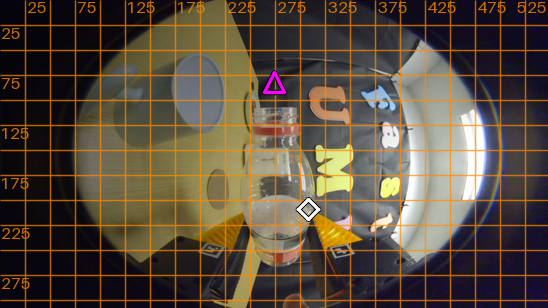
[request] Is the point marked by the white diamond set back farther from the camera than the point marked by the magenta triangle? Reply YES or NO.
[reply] NO
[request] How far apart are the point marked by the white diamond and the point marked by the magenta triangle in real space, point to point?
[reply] It comes to 100.1 centimetres.
